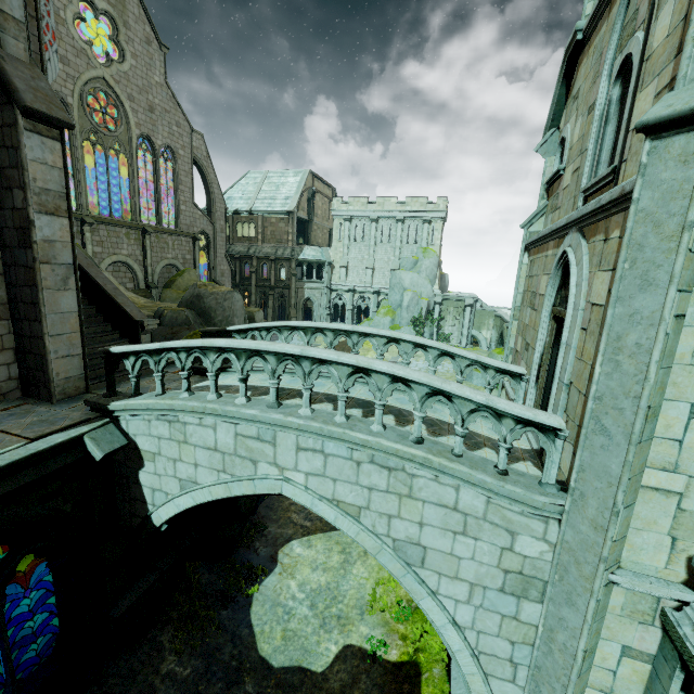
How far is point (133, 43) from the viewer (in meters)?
25.8

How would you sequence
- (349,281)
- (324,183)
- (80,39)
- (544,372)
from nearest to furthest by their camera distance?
1. (544,372)
2. (80,39)
3. (349,281)
4. (324,183)

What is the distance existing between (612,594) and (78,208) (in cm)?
3155

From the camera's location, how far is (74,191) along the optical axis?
76.3 feet

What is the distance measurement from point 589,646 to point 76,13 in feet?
121

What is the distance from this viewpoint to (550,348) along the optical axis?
7.51 metres

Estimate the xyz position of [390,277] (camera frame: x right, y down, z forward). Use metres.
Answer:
(5.37, -8.55, 42.44)

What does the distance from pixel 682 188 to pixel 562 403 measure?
3560 millimetres

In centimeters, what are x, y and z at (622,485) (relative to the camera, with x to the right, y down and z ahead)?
(329, 165, 413)

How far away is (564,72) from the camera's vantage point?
8984mm

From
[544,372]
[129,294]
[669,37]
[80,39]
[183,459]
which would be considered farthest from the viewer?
[80,39]

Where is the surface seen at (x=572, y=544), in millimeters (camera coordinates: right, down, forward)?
(3062, 2693, 4723)

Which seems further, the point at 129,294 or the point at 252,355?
the point at 129,294

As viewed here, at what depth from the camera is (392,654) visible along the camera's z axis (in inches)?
340

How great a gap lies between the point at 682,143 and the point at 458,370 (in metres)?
5.60

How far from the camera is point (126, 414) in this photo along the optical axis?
732 cm

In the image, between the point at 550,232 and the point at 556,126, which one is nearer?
the point at 550,232

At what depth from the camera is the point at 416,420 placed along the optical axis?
5711 mm

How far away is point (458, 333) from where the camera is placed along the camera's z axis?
41406 millimetres

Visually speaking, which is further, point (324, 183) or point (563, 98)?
point (324, 183)

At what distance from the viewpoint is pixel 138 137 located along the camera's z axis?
26.9m

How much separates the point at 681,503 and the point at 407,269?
38555mm

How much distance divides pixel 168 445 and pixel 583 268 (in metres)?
8.46
